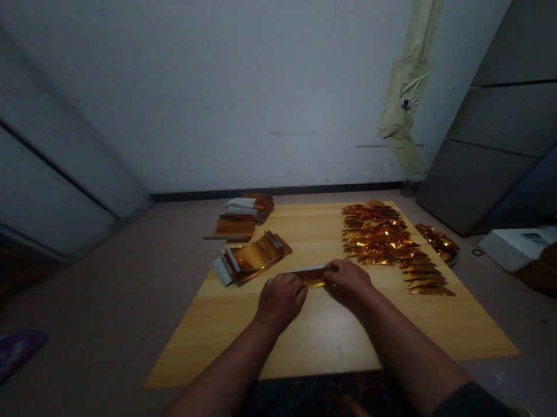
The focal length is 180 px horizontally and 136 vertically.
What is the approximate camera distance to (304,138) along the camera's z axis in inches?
59.67

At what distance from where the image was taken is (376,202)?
26.27 inches

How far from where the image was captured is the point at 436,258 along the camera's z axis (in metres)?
0.40

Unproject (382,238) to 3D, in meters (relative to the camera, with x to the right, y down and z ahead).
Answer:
(0.282, 0.111, 0.451)

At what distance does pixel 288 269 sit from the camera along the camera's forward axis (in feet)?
1.56

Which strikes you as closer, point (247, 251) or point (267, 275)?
point (267, 275)

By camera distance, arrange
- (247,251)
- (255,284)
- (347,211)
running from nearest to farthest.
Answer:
(255,284) < (247,251) < (347,211)

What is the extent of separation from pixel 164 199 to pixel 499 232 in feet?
9.22

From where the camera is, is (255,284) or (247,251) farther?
(247,251)

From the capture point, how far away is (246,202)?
641mm

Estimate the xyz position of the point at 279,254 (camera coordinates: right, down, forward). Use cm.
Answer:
(0.5, 16.2, 50.3)

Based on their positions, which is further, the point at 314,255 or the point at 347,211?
the point at 347,211

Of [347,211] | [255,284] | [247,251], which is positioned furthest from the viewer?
[347,211]

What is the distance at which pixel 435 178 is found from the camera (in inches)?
44.87

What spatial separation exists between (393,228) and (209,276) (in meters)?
0.52

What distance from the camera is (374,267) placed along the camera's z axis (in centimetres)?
42.2

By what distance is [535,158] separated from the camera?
1.889 feet

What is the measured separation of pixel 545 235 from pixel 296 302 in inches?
58.39

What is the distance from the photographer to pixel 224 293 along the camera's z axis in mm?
459

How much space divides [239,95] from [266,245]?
141.9 cm

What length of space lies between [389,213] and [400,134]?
124.4 cm

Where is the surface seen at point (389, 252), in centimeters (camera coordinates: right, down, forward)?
(28.8, 15.7, 42.7)

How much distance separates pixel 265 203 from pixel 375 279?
47.1cm
